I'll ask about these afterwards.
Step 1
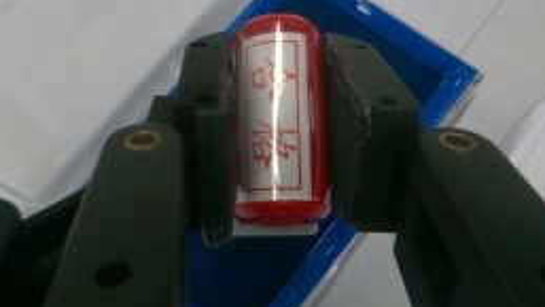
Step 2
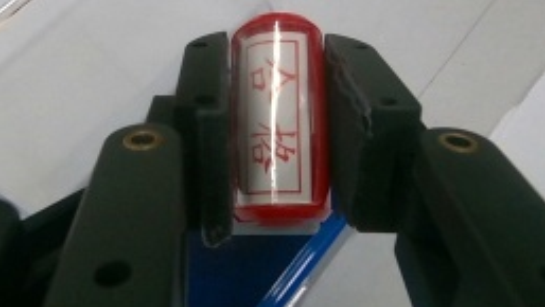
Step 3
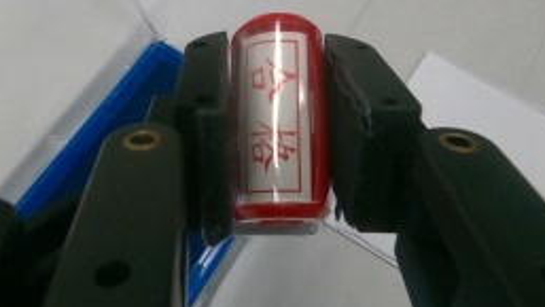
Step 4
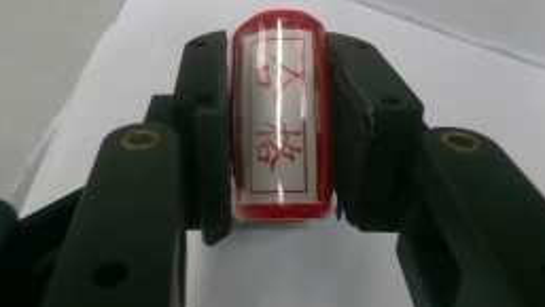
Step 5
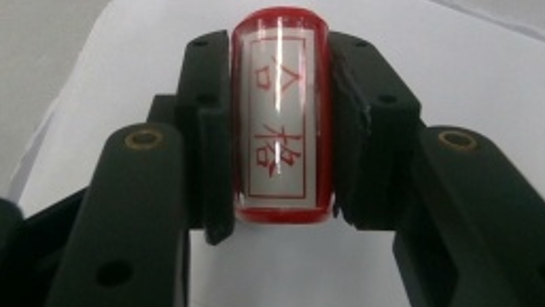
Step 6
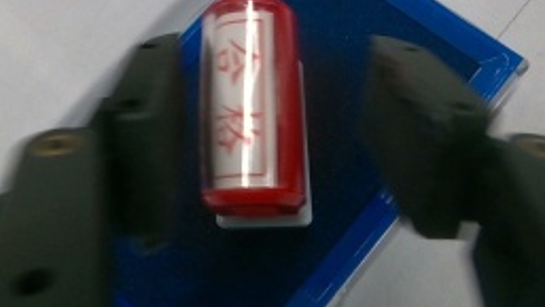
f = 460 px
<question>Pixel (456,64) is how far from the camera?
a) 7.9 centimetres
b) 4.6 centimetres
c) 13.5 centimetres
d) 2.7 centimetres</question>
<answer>c)</answer>
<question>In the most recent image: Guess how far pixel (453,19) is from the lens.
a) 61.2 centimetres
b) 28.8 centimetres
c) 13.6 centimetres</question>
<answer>c)</answer>
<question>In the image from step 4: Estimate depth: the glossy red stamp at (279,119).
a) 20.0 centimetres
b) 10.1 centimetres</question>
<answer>b)</answer>
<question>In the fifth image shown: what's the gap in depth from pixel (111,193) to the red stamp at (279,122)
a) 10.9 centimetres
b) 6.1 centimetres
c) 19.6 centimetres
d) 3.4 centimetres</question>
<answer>d)</answer>
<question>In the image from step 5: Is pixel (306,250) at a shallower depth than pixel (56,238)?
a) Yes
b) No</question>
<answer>b)</answer>
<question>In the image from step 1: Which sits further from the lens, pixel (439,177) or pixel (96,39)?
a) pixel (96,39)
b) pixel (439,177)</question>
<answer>a)</answer>
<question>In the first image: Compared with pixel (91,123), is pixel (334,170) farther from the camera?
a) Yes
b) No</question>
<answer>b)</answer>
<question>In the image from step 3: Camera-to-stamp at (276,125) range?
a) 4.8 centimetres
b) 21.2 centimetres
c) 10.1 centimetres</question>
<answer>c)</answer>
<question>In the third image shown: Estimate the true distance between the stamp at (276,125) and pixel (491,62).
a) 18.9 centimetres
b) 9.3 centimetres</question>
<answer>a)</answer>
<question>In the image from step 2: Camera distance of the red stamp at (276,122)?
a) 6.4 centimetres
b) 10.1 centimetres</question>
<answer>b)</answer>
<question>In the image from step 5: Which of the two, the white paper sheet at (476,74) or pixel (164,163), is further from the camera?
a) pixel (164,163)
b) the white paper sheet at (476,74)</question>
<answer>b)</answer>
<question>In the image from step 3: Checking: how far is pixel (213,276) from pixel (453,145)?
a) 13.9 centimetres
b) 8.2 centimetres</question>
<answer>a)</answer>
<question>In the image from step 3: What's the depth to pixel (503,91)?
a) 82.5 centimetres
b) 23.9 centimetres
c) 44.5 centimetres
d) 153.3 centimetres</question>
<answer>b)</answer>
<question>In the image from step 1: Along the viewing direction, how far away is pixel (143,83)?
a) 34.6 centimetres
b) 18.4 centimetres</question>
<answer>b)</answer>
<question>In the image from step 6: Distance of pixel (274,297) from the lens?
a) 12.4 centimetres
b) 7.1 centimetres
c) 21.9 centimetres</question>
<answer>a)</answer>
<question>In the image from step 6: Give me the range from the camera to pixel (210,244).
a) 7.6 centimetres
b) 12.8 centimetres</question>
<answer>b)</answer>
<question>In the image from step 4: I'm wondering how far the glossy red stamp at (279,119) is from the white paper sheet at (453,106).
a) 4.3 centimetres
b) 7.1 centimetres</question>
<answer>b)</answer>
